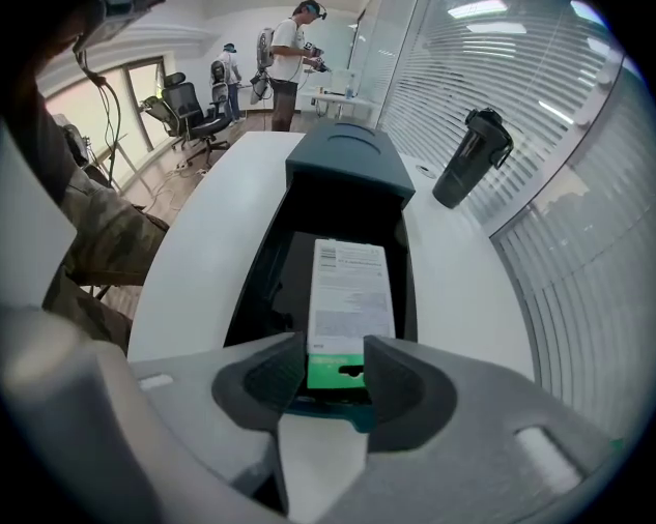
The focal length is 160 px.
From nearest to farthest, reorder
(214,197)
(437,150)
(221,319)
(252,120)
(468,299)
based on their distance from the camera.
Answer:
(221,319) < (468,299) < (214,197) < (437,150) < (252,120)

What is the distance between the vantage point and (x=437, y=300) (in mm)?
166

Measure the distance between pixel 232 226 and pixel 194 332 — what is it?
0.420 feet

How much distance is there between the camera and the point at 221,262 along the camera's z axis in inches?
5.99

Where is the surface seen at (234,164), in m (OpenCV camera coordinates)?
(-0.178, -0.185, 0.242)

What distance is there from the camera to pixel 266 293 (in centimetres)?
14.3

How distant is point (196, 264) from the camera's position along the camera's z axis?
146mm

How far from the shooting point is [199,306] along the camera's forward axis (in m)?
0.13

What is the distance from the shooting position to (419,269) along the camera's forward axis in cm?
18.6

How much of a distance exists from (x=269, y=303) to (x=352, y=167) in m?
0.17

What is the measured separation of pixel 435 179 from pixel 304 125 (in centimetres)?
334.3

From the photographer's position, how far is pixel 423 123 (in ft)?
1.53

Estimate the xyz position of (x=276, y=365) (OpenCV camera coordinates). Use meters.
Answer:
(-0.029, 0.058, 0.077)

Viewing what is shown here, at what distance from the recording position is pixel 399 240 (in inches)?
5.94

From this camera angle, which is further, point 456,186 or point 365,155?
point 456,186

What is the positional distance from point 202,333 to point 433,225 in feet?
1.14

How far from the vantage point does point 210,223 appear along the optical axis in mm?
173

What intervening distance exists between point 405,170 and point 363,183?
7.6cm

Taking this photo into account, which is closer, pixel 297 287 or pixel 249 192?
pixel 297 287

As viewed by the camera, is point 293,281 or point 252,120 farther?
point 252,120

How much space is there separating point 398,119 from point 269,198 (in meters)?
0.97

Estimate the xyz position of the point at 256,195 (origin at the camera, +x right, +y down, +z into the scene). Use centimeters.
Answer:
(-10.5, -9.8, 20.8)

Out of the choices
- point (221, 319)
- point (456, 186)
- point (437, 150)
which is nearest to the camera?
point (221, 319)
